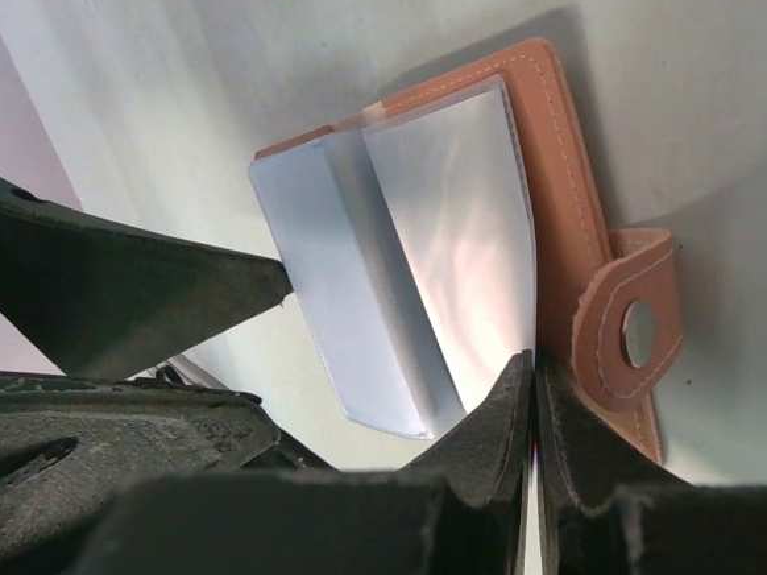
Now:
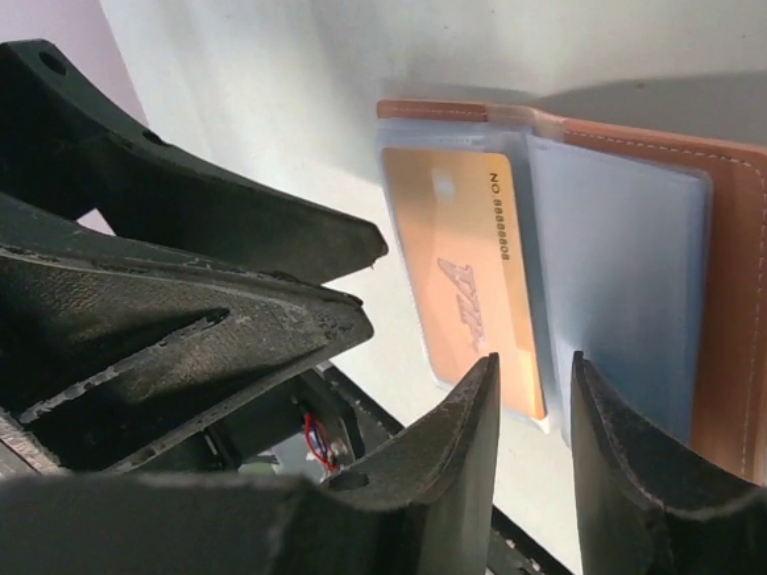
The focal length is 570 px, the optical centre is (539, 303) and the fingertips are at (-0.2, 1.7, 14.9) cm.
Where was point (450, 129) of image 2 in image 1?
[304, 146]
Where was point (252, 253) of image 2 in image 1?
[152, 306]
